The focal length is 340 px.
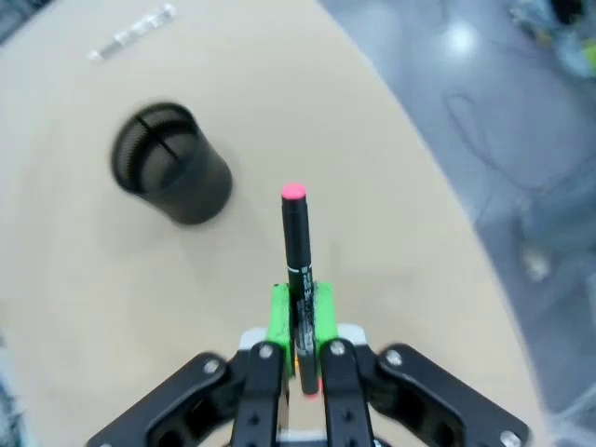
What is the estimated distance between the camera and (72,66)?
0.40 metres

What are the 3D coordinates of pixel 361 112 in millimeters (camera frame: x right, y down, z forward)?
(67, -125, 339)

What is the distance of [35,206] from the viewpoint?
0.35 meters

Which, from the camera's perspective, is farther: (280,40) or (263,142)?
(280,40)

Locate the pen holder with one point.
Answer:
(172, 177)

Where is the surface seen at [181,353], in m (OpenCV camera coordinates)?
(-0.116, 0.121, 0.305)

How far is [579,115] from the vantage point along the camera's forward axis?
3.968 feet

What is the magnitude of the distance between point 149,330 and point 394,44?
1528mm

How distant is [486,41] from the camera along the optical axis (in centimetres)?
132.5

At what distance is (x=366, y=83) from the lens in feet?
1.13

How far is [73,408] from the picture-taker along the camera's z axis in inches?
11.63

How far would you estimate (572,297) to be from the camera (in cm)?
106.3

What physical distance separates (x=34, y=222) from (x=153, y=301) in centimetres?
21.8

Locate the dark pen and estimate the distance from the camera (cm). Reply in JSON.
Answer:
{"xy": [296, 247], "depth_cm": 12.2}

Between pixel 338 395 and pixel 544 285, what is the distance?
1.41 meters

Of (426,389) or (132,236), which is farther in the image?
(132,236)

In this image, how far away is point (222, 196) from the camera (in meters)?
0.31

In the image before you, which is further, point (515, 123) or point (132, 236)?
point (515, 123)

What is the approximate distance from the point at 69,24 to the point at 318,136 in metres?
0.52
